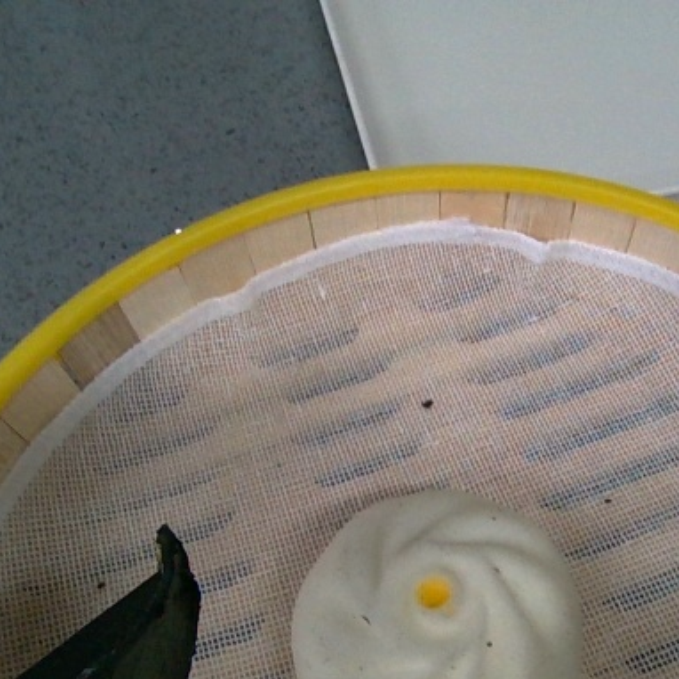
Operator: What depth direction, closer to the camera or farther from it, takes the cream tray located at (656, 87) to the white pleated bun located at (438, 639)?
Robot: closer
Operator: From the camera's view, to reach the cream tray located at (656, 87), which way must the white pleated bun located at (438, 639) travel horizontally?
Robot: right
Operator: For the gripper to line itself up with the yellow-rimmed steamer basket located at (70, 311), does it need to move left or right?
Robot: left
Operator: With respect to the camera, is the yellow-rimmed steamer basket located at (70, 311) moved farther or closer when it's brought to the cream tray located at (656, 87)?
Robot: farther
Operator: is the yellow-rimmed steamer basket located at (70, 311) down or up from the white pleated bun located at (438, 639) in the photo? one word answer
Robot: up
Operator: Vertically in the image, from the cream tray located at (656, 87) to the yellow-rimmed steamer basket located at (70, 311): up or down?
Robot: down
